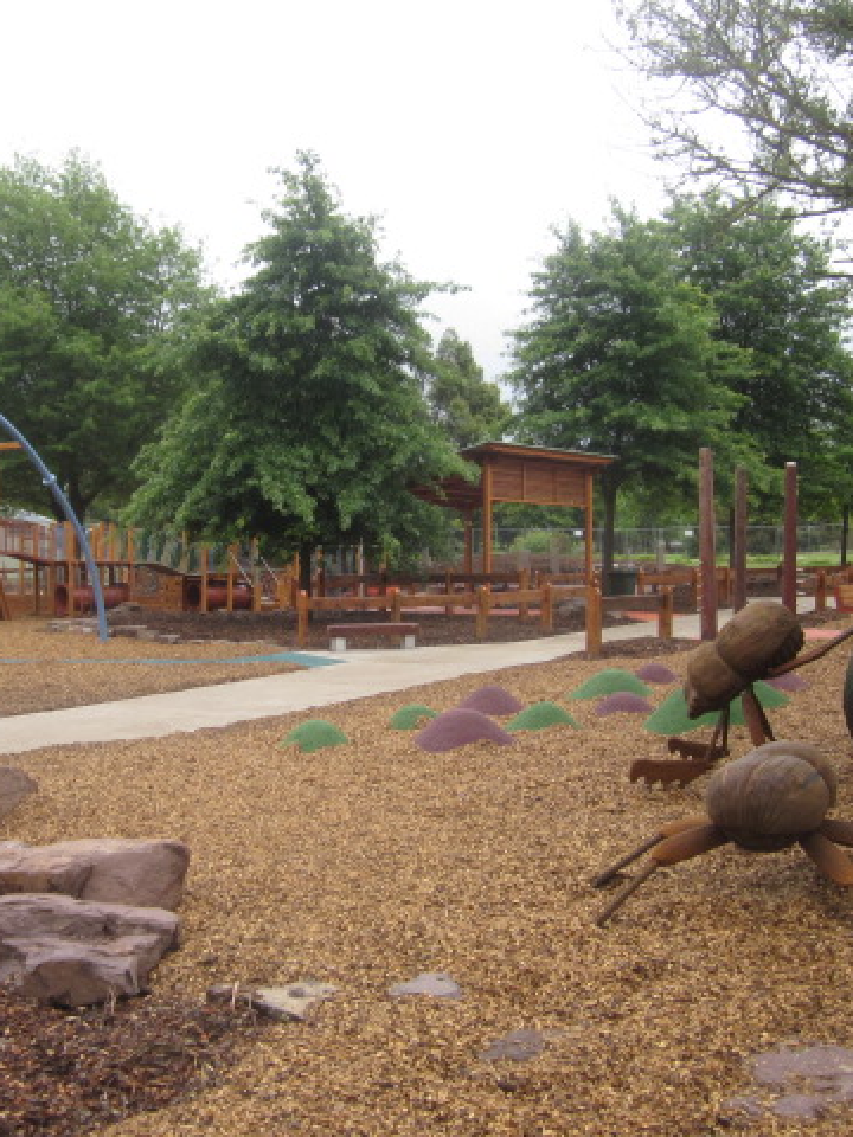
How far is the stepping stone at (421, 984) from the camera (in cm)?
352.9
